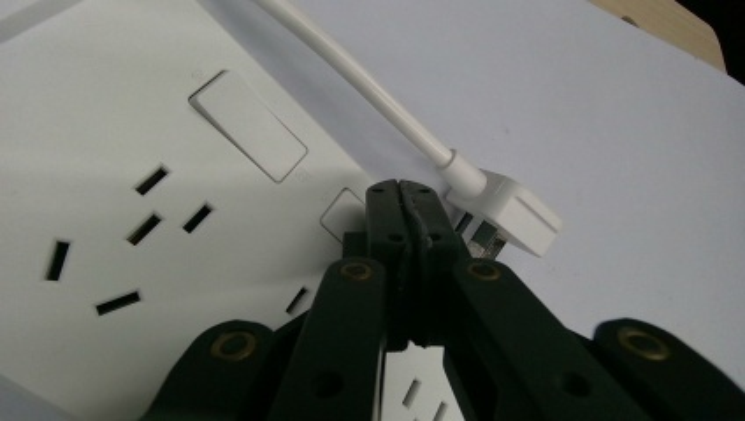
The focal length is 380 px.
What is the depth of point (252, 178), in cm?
9.6
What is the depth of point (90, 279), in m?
0.076
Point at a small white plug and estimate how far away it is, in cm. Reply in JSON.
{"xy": [510, 207], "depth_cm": 13.1}
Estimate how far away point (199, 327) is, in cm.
8.4
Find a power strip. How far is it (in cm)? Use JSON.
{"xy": [171, 228], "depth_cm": 8.5}
